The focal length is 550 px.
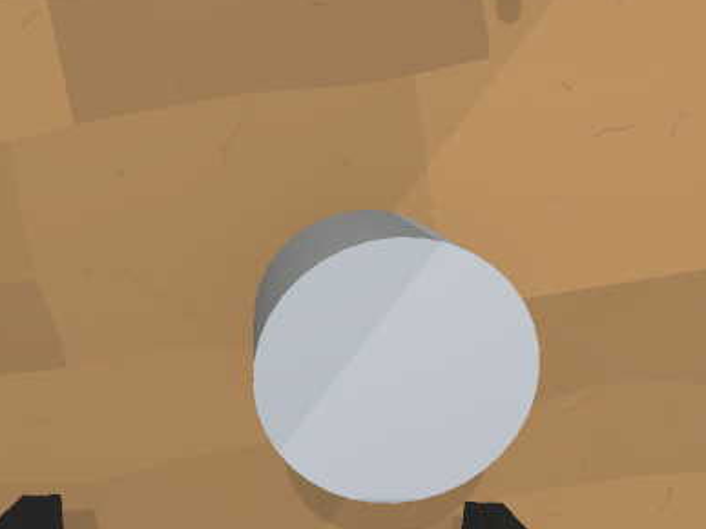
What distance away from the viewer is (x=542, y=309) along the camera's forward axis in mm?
103

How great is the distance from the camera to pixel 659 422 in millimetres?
113

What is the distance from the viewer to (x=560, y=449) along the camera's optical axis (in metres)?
0.111

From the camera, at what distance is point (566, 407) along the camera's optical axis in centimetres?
10.9

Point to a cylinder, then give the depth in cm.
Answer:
(389, 358), 7.4 cm

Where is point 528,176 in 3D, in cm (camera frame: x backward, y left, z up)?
(-9.7, -2.8, 1.5)

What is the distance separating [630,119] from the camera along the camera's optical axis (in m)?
0.098

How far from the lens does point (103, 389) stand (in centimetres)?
9.3

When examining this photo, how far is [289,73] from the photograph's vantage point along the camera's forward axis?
86 millimetres

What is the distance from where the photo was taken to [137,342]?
9.2 centimetres
